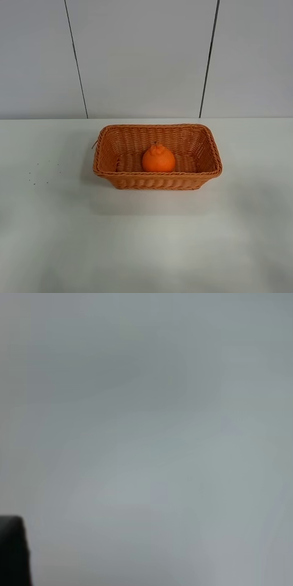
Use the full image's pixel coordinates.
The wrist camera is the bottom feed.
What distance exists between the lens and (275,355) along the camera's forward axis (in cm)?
36.5

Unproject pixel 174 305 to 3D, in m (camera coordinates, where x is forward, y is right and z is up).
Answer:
(0.395, 0.019, 0.098)

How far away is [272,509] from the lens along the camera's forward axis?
0.328m

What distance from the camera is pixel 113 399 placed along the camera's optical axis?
37.5cm

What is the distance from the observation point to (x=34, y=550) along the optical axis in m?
0.347

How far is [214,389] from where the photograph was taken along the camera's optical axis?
0.364 meters

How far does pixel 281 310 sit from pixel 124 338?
0.378 ft

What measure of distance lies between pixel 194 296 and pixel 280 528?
17.9cm

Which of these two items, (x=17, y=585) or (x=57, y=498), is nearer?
(x=17, y=585)

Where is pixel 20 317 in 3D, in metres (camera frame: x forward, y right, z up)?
(0.414, -0.093, 0.090)

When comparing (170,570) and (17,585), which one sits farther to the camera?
(170,570)

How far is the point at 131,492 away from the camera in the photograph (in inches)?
13.73

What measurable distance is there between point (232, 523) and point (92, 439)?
107 mm

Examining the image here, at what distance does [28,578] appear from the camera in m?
0.108

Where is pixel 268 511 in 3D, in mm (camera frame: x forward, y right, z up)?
(328, 73, -43)

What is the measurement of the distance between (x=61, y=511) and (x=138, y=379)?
0.098 meters

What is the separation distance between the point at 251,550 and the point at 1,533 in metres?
0.247

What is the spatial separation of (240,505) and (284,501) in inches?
1.05

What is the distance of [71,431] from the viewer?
0.372 m

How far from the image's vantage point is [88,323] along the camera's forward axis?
0.402 meters
